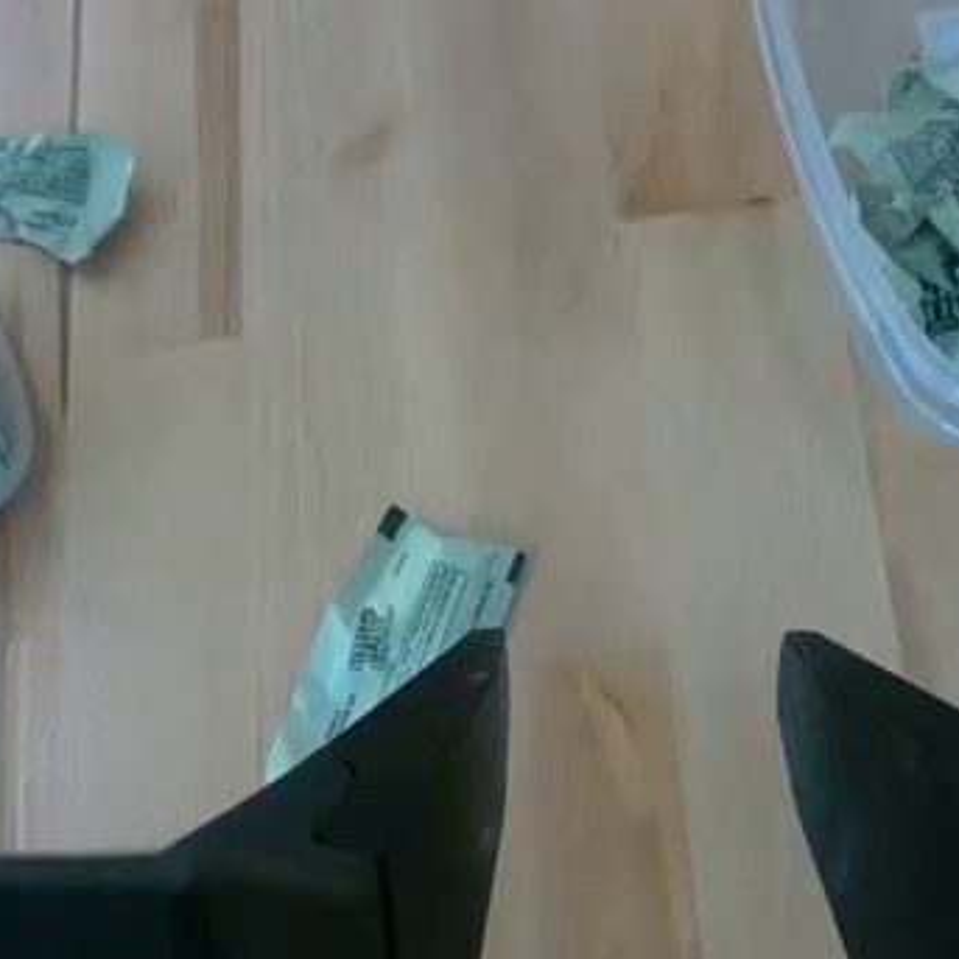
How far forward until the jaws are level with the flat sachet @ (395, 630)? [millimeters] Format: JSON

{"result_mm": 64}

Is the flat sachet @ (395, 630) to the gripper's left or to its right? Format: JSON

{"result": "left"}

